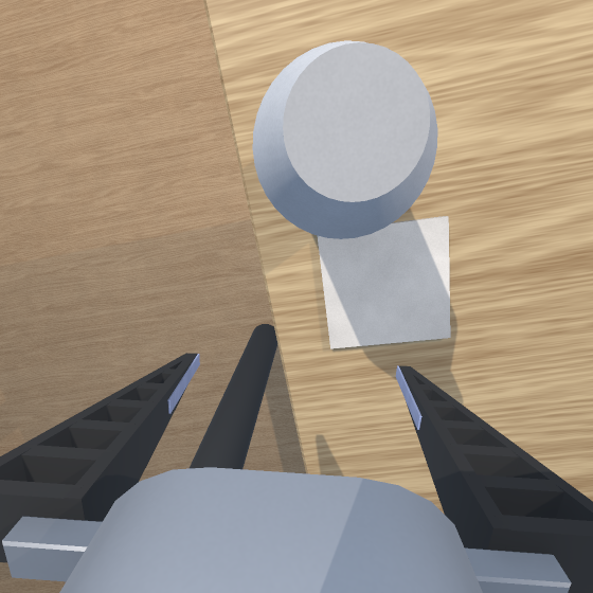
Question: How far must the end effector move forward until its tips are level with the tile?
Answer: 4.2 in

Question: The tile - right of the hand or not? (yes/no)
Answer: Yes

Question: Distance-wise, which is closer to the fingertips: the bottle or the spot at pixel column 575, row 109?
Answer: The bottle

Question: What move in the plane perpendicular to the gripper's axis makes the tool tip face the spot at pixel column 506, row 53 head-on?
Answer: Right: 4.4 in, up: 5.3 in

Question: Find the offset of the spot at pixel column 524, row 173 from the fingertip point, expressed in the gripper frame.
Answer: Right: 5.2 in, up: 2.8 in, forward: 4.3 in

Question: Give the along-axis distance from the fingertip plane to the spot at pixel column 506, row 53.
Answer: 4.4 in

